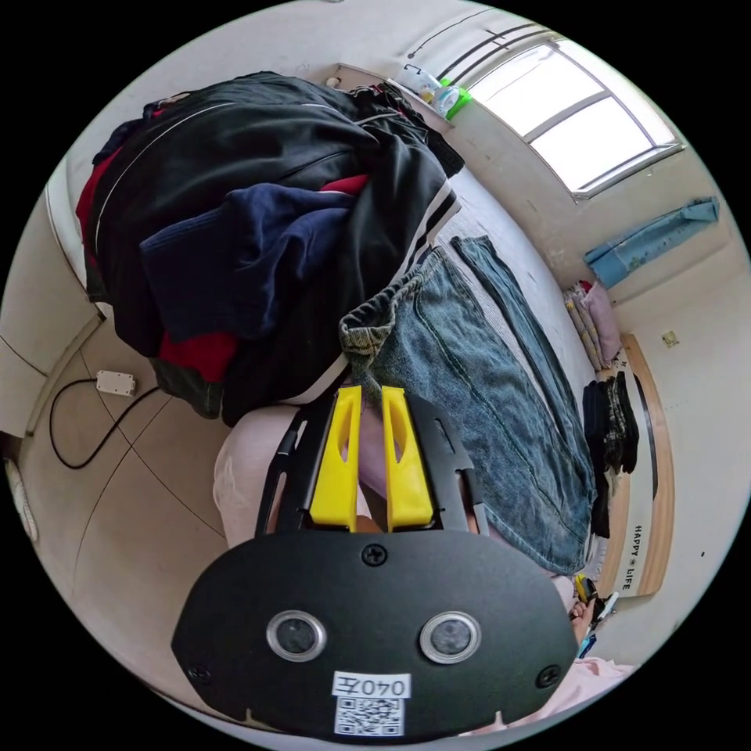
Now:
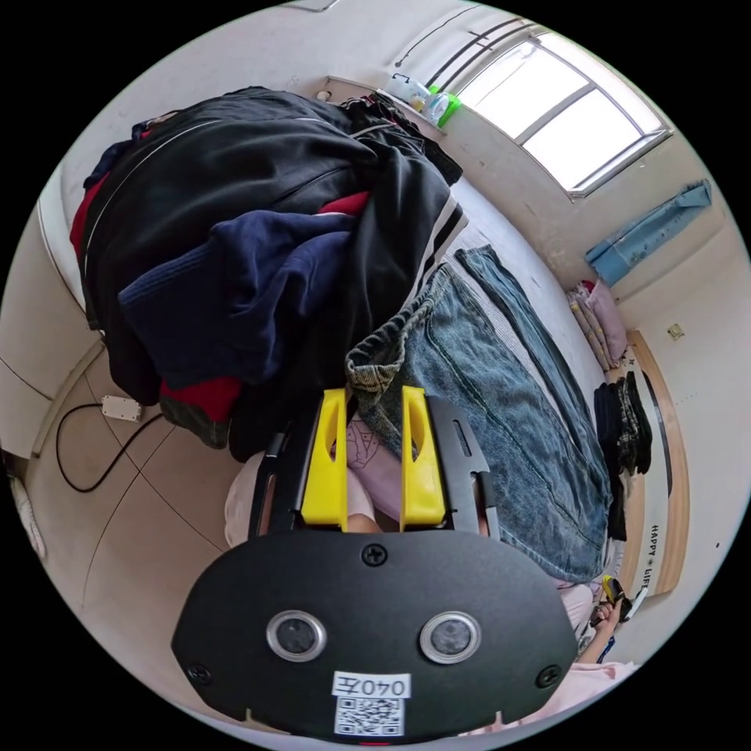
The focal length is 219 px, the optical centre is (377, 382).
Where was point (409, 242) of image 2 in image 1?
[402, 221]
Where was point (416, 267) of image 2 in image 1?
[407, 244]
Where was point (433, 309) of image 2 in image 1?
[423, 285]
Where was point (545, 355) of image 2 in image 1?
[535, 345]
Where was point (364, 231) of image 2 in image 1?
[360, 209]
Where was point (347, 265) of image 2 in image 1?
[343, 238]
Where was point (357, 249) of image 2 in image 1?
[352, 225]
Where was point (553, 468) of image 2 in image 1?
[536, 452]
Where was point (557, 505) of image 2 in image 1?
[539, 490]
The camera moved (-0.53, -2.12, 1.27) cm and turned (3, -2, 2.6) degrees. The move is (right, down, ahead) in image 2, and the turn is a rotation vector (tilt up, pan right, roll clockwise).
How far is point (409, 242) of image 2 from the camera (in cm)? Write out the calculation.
Match in image 1: (402, 221)
Lens distortion: too large to triangulate
Depth ≈ 17.9 cm
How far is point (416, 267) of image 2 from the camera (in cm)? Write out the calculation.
Match in image 1: (407, 244)
Lens distortion: too large to triangulate
Depth ≈ 18.2 cm
